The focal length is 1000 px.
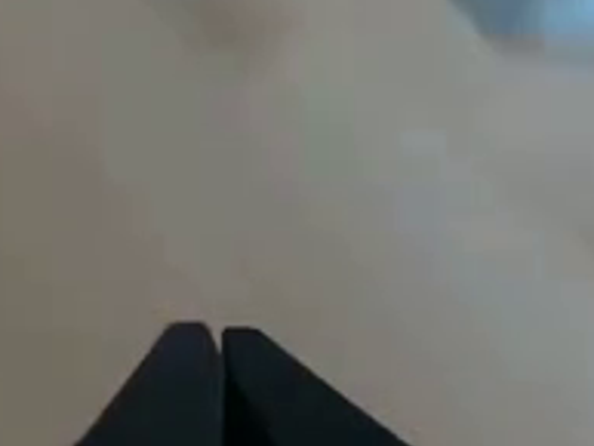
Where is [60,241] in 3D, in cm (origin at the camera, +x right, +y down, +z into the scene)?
(-4.8, 0.4, 19.9)

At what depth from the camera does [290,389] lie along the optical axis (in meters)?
0.088

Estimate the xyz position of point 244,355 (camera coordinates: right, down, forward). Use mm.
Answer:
(-5, 12, 95)

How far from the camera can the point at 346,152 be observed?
231 millimetres

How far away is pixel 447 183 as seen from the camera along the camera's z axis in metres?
0.235

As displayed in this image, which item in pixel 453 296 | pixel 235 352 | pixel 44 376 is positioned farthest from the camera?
pixel 453 296

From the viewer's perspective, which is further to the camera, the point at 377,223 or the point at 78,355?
the point at 377,223

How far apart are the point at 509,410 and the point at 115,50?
11.4cm

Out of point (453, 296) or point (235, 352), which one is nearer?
point (235, 352)

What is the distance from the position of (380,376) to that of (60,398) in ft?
0.210

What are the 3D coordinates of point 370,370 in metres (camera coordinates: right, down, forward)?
(0.014, 0.029, 0.207)

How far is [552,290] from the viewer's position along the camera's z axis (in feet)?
0.753

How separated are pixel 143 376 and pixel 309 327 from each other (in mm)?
119

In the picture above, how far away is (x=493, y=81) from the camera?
255 mm

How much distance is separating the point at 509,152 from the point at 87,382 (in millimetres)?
115

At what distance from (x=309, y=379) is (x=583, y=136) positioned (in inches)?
7.08

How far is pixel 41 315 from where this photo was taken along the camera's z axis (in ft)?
0.623

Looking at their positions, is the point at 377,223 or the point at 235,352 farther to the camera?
the point at 377,223

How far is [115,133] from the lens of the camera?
8.47 inches

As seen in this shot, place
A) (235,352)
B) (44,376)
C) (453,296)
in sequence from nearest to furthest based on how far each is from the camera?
(235,352) → (44,376) → (453,296)

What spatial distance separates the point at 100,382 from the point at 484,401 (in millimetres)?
77

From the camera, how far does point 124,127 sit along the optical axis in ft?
0.711

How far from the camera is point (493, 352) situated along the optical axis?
0.714 ft
